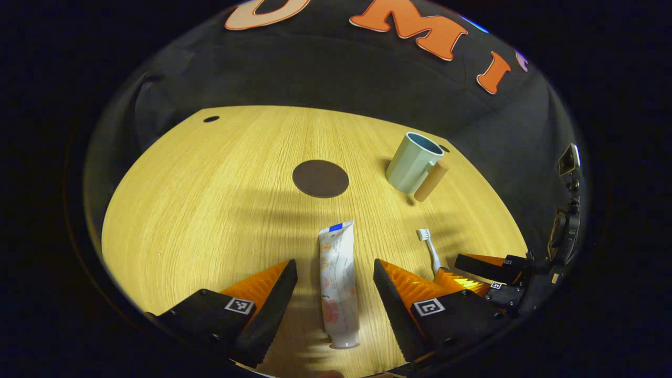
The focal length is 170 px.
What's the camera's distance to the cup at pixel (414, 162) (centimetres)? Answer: 24.8 centimetres
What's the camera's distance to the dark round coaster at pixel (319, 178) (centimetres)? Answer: 27.4 centimetres
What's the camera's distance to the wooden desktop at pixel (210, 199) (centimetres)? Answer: 19.8 centimetres
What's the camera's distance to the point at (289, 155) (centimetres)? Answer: 30.4 centimetres
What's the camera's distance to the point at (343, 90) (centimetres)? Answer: 47.0 centimetres
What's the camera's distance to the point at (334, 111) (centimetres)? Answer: 53.8 centimetres
